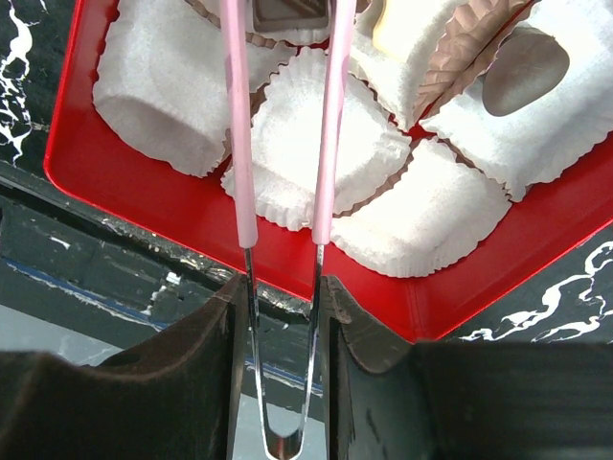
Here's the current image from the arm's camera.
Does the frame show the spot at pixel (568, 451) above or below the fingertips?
Below.

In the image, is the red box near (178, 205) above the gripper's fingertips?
Yes.

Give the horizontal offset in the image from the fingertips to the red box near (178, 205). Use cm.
Left by 5.1 centimetres.

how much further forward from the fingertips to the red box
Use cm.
5.3 centimetres.

